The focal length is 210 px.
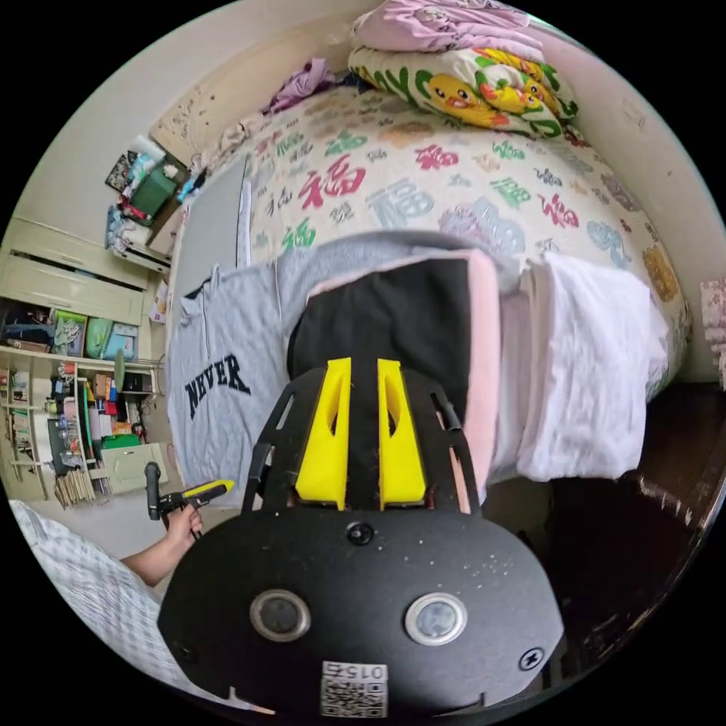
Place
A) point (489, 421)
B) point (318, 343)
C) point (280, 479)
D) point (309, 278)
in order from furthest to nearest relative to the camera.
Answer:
point (309, 278)
point (318, 343)
point (489, 421)
point (280, 479)

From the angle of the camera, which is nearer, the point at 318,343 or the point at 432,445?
the point at 432,445

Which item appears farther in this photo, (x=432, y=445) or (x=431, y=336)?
(x=431, y=336)

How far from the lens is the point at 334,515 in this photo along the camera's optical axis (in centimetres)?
4.7

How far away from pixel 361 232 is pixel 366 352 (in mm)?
319

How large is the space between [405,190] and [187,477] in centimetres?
103.2

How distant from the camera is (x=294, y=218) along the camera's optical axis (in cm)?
47.2

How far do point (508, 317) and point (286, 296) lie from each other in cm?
44.0

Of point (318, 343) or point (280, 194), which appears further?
point (280, 194)

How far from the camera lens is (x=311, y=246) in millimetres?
442

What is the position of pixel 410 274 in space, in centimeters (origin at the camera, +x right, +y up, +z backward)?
(4.9, 9.2, -21.0)

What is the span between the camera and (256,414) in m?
0.443

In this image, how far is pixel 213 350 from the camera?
0.506 metres

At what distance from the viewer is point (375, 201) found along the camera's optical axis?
1.333 feet

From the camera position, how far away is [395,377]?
0.336ft

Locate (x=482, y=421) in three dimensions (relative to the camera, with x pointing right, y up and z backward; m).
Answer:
(0.117, -0.056, -0.186)

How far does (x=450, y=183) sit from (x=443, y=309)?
0.405m

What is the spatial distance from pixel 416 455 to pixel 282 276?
1.640 ft

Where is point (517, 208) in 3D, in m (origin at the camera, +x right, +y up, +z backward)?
(0.323, 0.327, -0.314)

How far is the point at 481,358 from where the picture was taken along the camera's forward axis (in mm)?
184

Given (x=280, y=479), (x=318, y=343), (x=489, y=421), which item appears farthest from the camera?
(x=318, y=343)

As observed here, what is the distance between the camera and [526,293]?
0.857 ft

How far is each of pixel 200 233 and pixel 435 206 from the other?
88.8cm
